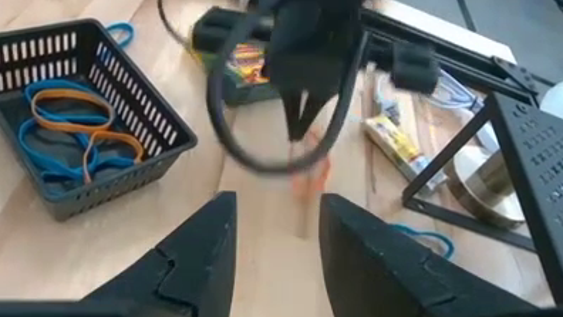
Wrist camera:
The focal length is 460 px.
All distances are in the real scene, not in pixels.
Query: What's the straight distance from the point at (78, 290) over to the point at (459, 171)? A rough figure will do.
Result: Straight line: 380 millimetres.
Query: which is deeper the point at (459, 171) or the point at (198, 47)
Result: It would be the point at (459, 171).
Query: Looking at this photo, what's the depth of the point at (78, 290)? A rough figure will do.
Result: That's 285 millimetres.
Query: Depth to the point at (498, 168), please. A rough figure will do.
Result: 470 millimetres.
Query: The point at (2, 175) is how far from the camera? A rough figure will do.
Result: Around 312 millimetres.
